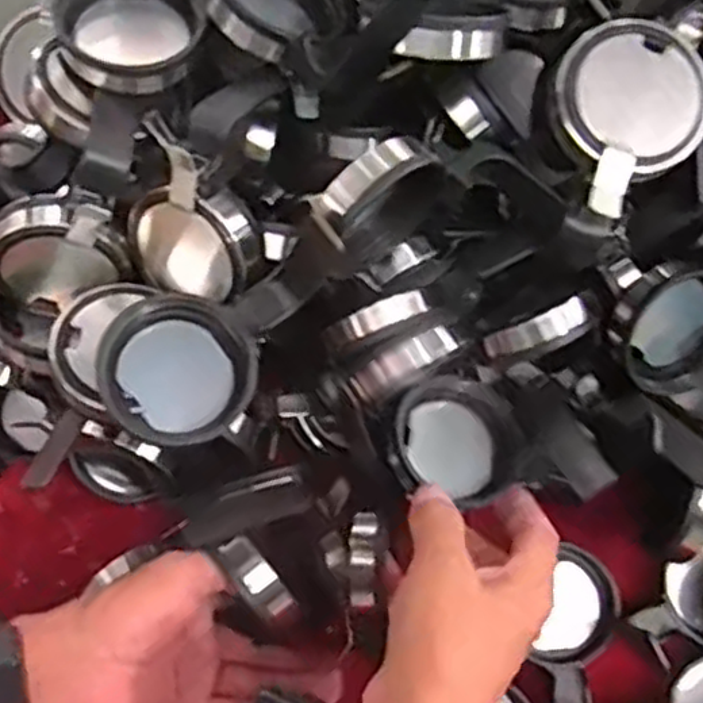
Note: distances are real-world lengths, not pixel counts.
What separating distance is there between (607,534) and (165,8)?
0.39 metres

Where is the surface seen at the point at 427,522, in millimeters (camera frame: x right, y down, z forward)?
(35, 79, 398)

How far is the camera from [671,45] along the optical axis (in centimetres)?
39.5

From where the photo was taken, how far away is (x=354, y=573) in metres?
0.46

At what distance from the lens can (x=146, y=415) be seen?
0.41m

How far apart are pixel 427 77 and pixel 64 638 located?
0.33 metres

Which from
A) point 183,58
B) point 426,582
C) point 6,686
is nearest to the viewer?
point 6,686

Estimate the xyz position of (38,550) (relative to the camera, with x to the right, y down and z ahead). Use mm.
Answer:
(-200, 128, 554)

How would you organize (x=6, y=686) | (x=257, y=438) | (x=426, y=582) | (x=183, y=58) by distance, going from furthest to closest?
(x=257, y=438), (x=183, y=58), (x=426, y=582), (x=6, y=686)

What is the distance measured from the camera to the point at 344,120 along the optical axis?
0.46 metres

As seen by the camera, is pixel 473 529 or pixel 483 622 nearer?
pixel 483 622

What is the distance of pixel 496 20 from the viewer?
15.77 inches

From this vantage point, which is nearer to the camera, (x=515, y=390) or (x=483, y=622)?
(x=483, y=622)

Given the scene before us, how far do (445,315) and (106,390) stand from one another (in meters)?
0.17

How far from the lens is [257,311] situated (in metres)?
0.41

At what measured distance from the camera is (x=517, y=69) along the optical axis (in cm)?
50.5

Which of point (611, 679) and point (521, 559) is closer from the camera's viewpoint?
point (521, 559)

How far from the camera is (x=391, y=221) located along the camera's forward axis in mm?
429

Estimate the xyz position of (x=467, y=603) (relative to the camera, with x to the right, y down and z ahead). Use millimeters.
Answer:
(49, 107, 368)

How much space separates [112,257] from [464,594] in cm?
23.8

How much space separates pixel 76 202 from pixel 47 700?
227 mm

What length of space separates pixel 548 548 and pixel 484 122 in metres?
0.22

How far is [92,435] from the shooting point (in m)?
0.47
